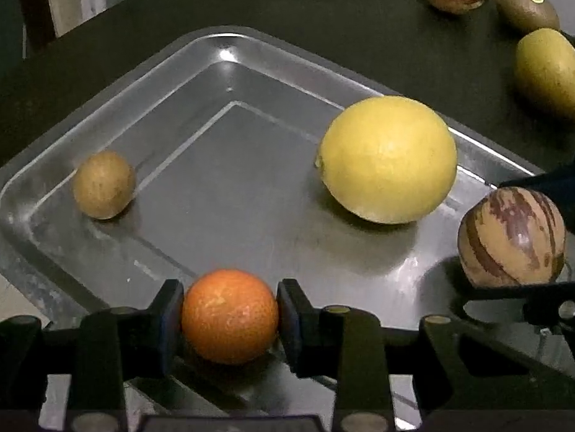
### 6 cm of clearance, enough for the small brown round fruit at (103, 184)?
yes

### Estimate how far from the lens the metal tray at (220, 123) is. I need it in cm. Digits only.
25.4

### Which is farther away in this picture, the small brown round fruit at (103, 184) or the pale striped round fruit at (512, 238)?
small brown round fruit

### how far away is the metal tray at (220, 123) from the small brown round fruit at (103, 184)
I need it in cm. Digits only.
8.3

